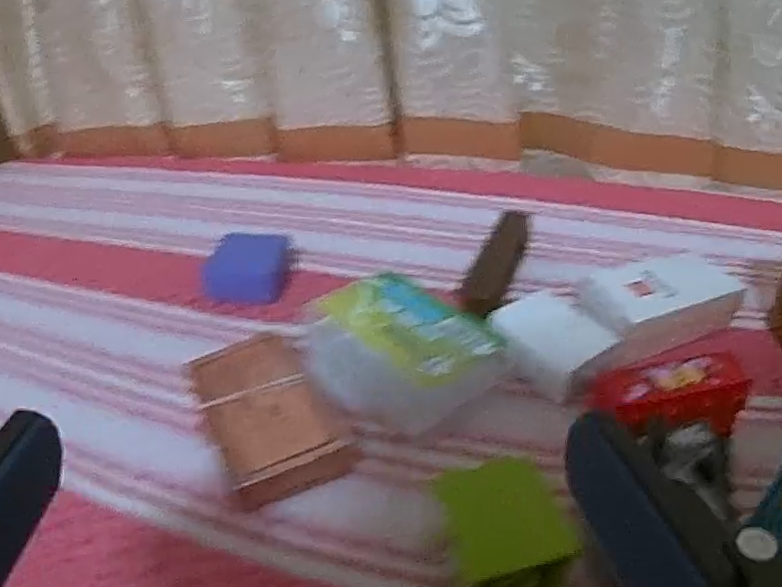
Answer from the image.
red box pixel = (673, 393)
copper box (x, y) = (274, 417)
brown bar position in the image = (493, 263)
